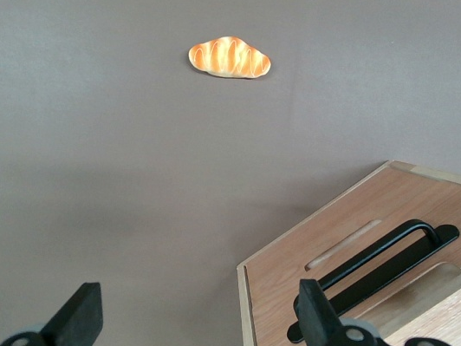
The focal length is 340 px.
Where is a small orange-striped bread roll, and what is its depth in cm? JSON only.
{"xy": [227, 57], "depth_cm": 53.3}
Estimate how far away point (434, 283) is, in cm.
30.3
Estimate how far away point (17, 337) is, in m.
0.102
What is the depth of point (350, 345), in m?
0.097
